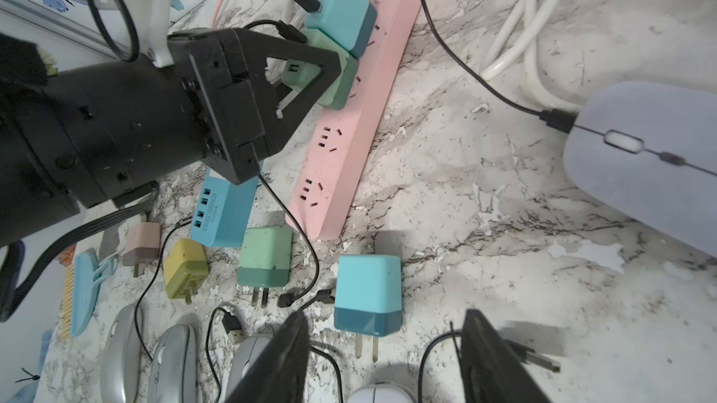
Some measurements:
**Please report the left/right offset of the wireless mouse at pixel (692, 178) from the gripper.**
Right 5.2 inches

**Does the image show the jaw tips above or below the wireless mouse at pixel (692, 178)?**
Below

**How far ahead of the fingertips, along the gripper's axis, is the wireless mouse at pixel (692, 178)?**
1.9 inches

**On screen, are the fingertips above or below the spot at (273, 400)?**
Above

